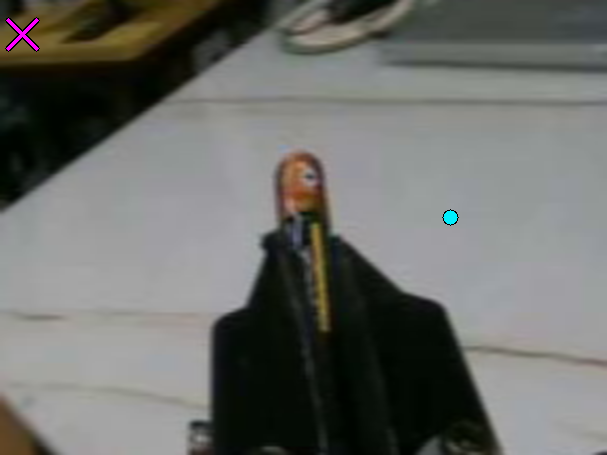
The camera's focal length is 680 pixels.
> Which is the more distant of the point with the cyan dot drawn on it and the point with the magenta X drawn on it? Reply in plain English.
Looking at the point with the cyan dot drawn on it and the point with the magenta X drawn on it, the one further back is the point with the magenta X drawn on it.
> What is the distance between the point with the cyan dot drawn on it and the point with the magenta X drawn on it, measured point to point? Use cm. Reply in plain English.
The Euclidean distance from the point with the cyan dot drawn on it to the point with the magenta X drawn on it measures 178.1 cm.
